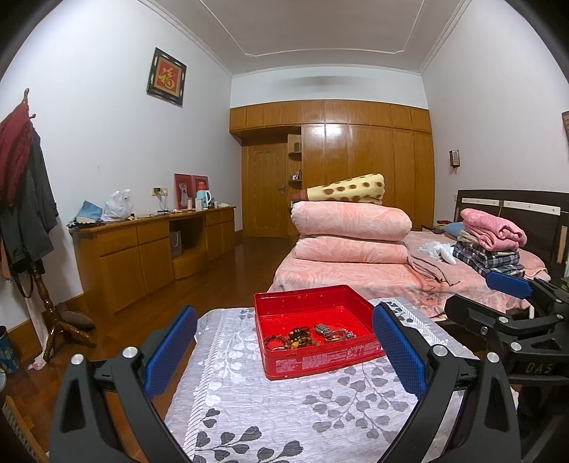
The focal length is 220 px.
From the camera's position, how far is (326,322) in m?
0.500

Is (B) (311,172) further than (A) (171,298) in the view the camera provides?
Yes

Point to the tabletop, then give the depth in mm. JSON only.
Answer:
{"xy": [285, 410], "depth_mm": 250}

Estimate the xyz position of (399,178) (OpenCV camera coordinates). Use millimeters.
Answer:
(1843, -1031, 3073)

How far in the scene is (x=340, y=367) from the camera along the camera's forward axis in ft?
1.102

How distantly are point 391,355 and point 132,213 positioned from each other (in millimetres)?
2263

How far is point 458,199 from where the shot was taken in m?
2.158

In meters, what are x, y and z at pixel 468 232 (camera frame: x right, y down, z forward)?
(1.159, -0.065, 1.016)

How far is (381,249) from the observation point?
1059 millimetres

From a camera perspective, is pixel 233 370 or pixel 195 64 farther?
pixel 195 64

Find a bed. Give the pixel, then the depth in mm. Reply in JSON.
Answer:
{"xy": [356, 274], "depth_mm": 976}

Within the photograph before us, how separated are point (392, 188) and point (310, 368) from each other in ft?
11.312

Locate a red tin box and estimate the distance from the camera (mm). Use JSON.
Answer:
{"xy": [313, 333], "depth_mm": 457}

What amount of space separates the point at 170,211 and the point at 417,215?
11.760 feet

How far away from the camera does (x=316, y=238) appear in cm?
113.7

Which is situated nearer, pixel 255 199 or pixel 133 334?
pixel 133 334

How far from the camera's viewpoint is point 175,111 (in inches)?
82.05

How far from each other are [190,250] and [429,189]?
3637 mm

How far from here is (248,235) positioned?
426.5cm

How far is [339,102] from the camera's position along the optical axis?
3.005 meters
